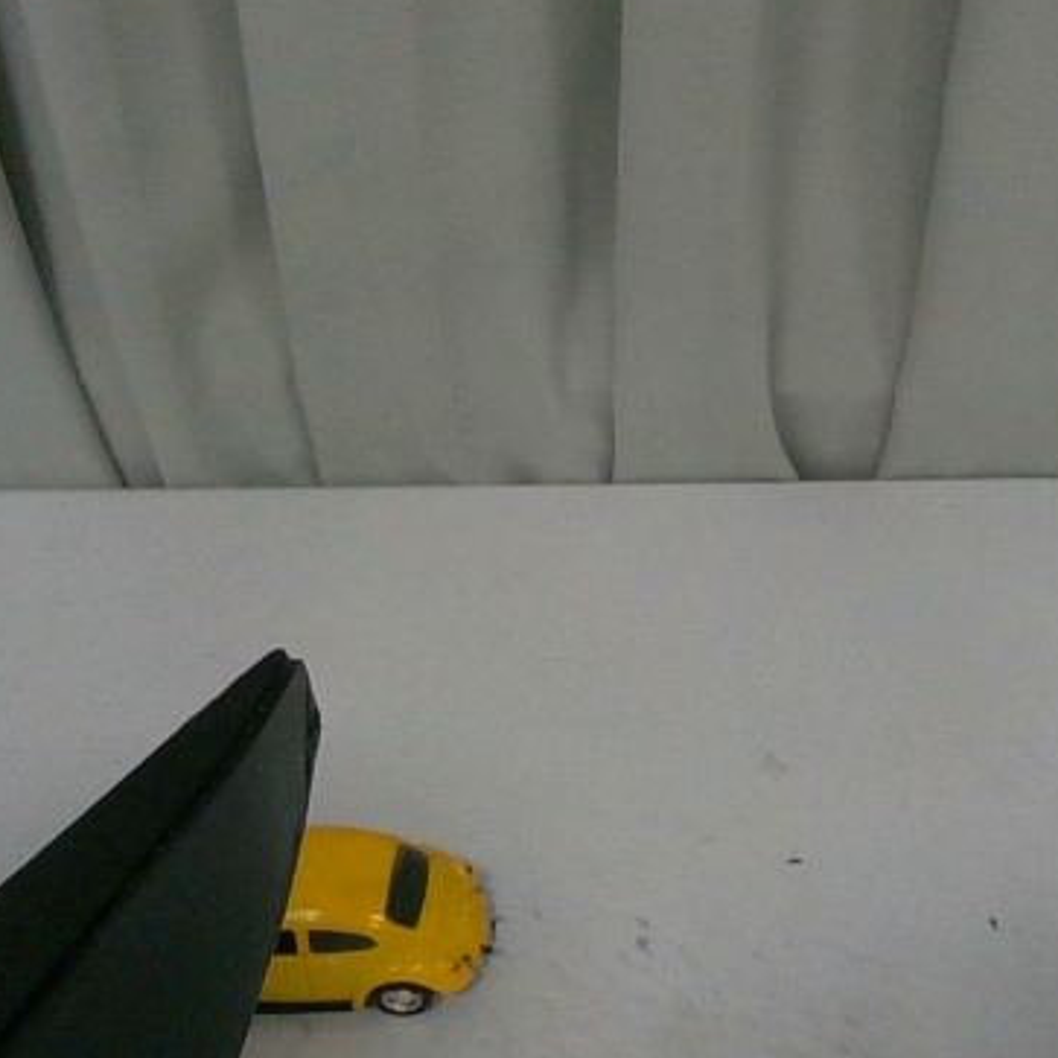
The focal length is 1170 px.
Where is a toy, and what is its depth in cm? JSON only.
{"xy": [386, 931], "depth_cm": 31.9}
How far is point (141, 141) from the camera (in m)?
0.46
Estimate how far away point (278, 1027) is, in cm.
34.2
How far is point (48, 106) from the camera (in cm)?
44.8
